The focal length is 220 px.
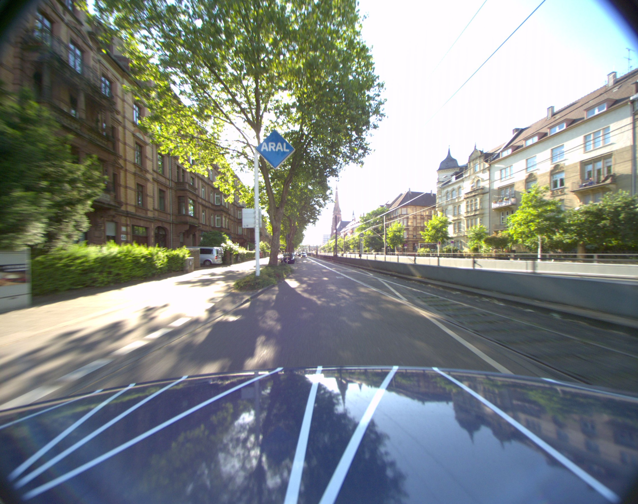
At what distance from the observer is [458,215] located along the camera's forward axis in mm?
45656

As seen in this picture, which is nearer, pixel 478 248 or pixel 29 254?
pixel 29 254

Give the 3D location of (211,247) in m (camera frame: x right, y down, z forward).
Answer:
(-12.37, -0.83, 25.57)

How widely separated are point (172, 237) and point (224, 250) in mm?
5715

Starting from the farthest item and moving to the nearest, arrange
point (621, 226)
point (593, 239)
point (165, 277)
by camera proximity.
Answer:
point (593, 239) → point (621, 226) → point (165, 277)

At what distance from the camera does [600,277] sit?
10429 millimetres

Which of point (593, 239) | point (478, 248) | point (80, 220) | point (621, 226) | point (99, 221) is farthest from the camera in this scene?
point (478, 248)

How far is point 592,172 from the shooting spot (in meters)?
25.2

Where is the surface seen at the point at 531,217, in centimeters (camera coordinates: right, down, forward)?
(2176, -383, 2311)

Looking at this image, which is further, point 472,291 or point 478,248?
point 478,248

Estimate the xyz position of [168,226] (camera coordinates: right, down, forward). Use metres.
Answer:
(-16.17, -2.94, 23.88)

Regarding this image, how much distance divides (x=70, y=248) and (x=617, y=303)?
1463cm

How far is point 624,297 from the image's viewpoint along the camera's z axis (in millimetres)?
4208

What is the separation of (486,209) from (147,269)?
47296 millimetres

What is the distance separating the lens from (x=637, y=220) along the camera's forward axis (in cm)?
1818

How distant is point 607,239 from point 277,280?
28.0 m

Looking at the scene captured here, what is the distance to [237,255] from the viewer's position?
29051mm

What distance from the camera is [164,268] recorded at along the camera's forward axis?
41.4ft

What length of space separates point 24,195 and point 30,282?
7.93 feet

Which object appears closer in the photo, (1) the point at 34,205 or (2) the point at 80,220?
(1) the point at 34,205

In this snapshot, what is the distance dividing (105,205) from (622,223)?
127ft

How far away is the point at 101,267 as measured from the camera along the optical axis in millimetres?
8624

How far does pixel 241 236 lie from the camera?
53142 millimetres
